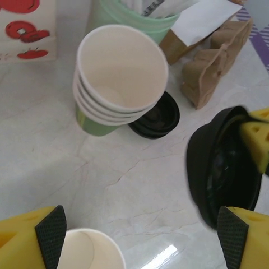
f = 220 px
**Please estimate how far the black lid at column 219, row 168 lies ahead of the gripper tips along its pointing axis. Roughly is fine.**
About 0.08 metres

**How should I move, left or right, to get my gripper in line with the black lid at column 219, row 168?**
Right

